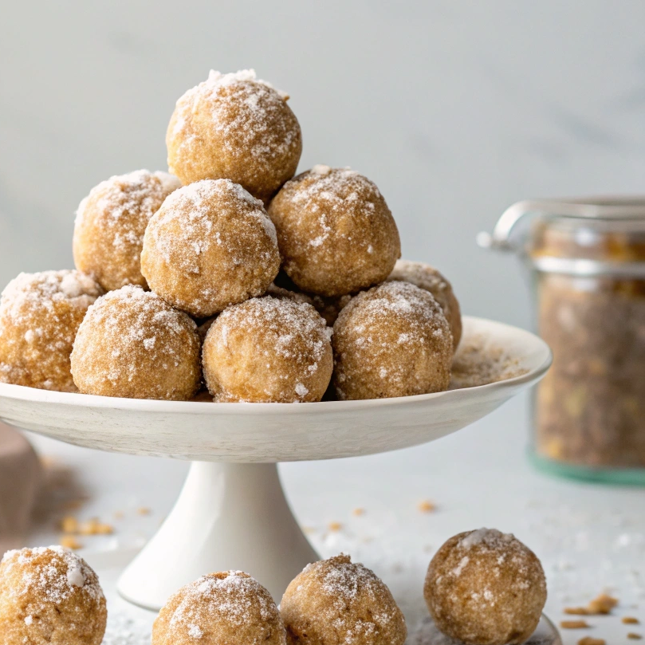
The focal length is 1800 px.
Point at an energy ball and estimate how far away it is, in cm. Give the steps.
Location: (209, 247)
Edges: (148, 283), (266, 214)
Span in the image = sqrt((266 - 148)^2 + (283 - 214)^2) = 137 px
Real span ≈ 3.8 cm
Distance from the camera = focal length * real span / span in the image = 1800 * 3.8 / 137 = 49.9 cm
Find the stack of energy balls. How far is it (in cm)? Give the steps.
Location: (231, 277)
Edges: (9, 283), (437, 270)
Span in the image = sqrt((437 - 9)^2 + (283 - 270)^2) = 428 px
Real span ≈ 12.2 cm
Distance from the camera = focal length * real span / span in the image = 1800 * 12.2 / 428 = 51.3 cm
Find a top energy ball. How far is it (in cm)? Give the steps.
Location: (234, 134)
Edges: (171, 119), (301, 150)
Span in the image = sqrt((301 - 171)^2 + (150 - 119)^2) = 134 px
Real span ≈ 3.9 cm
Distance from the camera = focal length * real span / span in the image = 1800 * 3.9 / 134 = 52.4 cm
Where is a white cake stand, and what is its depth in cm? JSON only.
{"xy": [233, 454], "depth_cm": 50.6}
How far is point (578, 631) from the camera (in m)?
0.595
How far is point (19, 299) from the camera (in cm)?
52.5
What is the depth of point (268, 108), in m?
0.523
